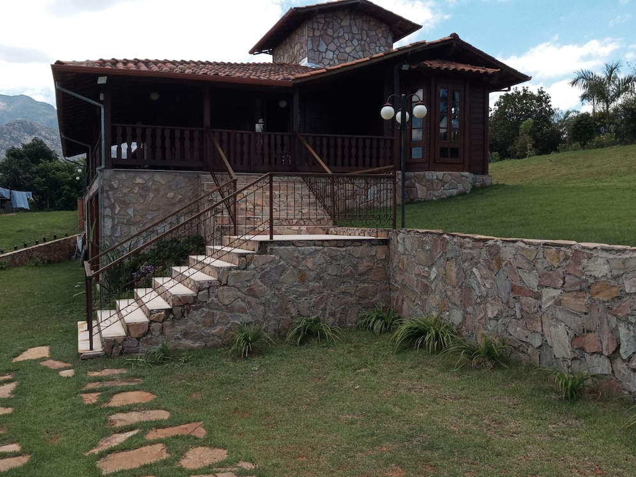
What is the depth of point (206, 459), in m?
3.33
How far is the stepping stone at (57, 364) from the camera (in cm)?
545.7
